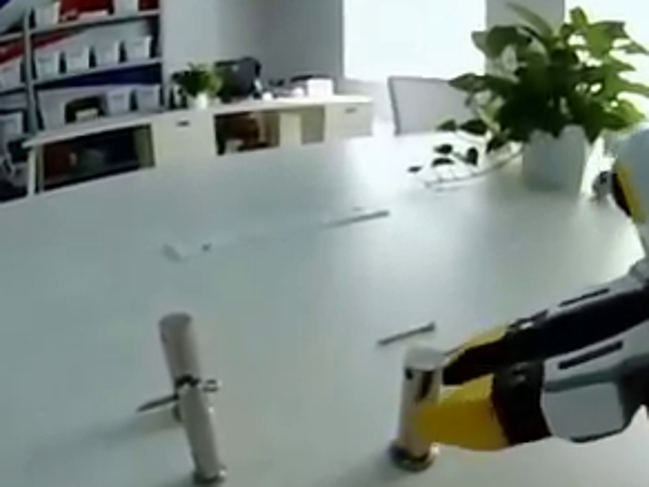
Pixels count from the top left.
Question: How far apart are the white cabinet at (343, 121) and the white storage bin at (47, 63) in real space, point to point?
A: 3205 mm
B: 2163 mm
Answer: A

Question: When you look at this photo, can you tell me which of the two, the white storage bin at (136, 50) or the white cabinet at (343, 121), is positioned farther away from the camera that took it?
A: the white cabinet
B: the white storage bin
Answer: B

